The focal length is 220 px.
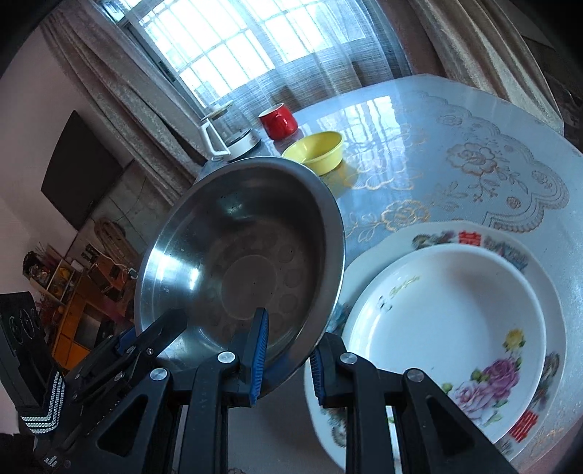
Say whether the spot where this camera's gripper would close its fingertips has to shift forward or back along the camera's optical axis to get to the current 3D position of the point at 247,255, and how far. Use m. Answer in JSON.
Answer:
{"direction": "forward", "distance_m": 0.055}

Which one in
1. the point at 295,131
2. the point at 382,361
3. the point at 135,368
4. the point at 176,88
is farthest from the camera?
the point at 176,88

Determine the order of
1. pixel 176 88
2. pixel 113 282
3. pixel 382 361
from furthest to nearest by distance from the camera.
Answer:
pixel 113 282, pixel 176 88, pixel 382 361

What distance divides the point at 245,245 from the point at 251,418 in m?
0.159

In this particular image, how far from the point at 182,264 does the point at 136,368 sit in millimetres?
104

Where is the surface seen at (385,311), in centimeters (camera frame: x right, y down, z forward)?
(7.4, 4.3, 15.3)

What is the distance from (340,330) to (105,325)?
3.118 m

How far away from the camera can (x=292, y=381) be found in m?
0.173

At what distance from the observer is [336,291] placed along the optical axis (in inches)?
3.72

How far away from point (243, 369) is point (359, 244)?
0.192 m

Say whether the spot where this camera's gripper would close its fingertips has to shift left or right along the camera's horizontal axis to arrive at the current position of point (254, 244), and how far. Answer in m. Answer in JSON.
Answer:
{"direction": "left", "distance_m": 0.028}

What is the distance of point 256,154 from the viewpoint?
0.582 metres

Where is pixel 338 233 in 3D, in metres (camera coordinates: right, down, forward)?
(0.025, -0.010, 0.106)

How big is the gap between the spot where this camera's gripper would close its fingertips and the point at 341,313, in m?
0.049

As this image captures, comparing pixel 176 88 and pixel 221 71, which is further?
pixel 221 71

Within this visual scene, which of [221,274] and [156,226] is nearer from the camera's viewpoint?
[221,274]

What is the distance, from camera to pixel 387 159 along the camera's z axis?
0.987 ft

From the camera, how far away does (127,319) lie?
1.317 m

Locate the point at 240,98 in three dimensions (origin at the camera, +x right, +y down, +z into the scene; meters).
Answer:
(-0.210, -0.712, 0.831)

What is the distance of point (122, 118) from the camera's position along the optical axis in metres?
0.759

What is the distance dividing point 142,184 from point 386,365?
1.598 meters

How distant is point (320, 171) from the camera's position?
33.8cm

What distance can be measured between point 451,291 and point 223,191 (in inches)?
7.76

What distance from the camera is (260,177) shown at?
0.513 ft

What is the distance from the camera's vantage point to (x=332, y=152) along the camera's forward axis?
0.307 meters

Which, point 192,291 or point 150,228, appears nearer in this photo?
point 192,291

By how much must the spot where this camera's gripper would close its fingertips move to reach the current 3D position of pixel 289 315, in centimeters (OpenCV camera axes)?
(0.1, 0.6, 2.1)
